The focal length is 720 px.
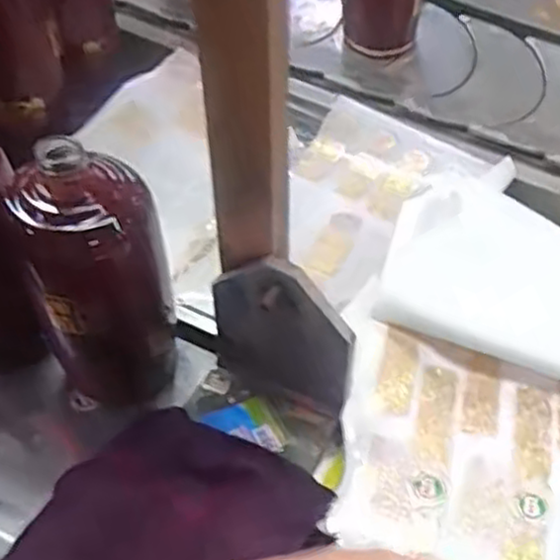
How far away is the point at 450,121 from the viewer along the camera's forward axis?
0.68 metres

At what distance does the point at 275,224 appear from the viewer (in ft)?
1.41

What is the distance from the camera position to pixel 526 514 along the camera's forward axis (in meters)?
0.44

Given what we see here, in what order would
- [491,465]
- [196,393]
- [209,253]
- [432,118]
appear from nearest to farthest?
[491,465]
[196,393]
[209,253]
[432,118]

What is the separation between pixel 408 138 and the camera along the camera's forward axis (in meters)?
0.65

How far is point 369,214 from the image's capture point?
0.63 m

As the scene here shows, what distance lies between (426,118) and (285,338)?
1.028 ft

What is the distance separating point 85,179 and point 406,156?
317 millimetres

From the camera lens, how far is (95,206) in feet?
1.36

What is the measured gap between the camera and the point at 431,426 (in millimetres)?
488

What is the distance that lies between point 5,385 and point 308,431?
22.2cm

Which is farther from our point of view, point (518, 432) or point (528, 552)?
point (518, 432)

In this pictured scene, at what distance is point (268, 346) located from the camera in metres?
0.48

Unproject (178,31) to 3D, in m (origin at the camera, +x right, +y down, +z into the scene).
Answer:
(-0.097, -0.251, 0.791)

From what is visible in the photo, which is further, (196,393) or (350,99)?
(350,99)

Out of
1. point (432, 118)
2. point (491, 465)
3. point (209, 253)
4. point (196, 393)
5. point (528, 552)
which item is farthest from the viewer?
point (432, 118)

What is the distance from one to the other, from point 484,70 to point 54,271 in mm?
491

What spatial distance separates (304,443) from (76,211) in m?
0.21

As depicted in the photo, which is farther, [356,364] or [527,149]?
[527,149]

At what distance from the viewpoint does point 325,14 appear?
839mm

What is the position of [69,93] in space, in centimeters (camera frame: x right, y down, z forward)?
(-21.4, -19.3, 82.8)

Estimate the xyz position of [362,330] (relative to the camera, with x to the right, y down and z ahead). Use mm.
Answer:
(62, 38, 524)

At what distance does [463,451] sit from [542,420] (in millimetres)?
65
